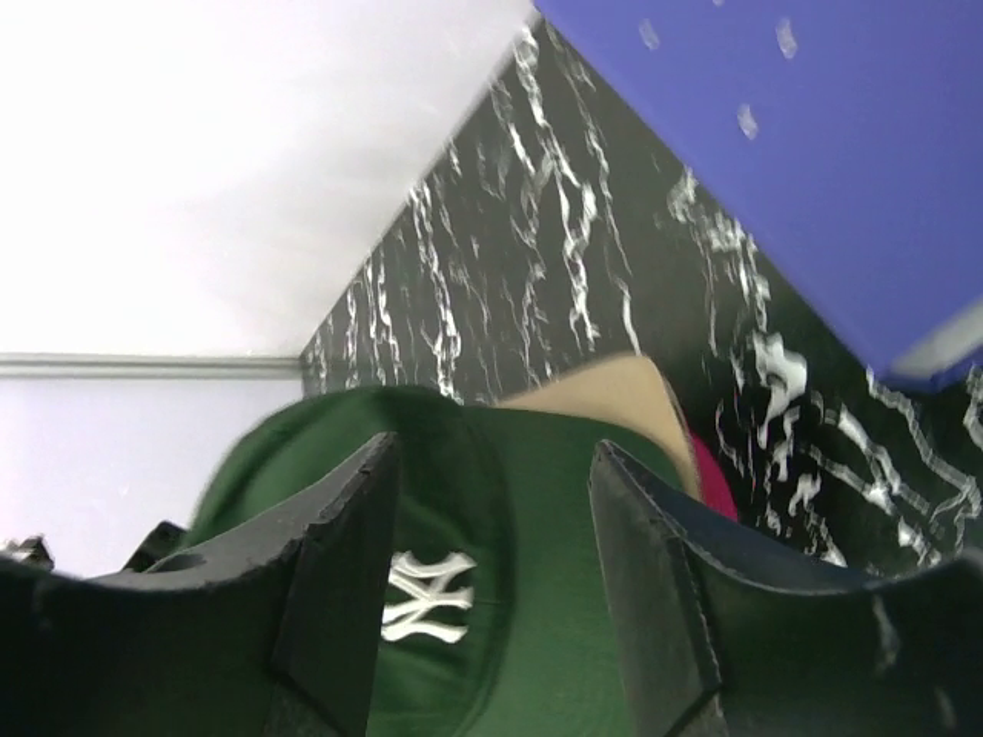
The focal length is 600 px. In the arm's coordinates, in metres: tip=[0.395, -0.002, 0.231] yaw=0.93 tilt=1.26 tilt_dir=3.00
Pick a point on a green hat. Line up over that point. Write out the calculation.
Green hat: pixel (496, 645)
Spot straight below the gripper: (898, 445)
Error right in the picture ~ -0.081 m
Error up in the picture ~ -0.077 m
Picture right, in the arm's axes = (cos(yaw), sin(yaw)) = (cos(0.93), sin(0.93)) = (0.598, 0.802)
Picture up, in the arm's axes = (-sin(yaw), cos(yaw)) = (-0.802, 0.598)
Move = error right * picture right + error up * picture up = -0.081 * (0.598, 0.802) + (-0.077) * (-0.802, 0.598) = (0.013, -0.111) m
Target = tip + move = (0.395, -0.002) + (0.013, -0.111) = (0.408, -0.113) m
Distance to move = sqrt(0.013**2 + (-0.111)**2) = 0.112 m
Already lined up (within 0.02 m)? 0.112 >= 0.02, so no
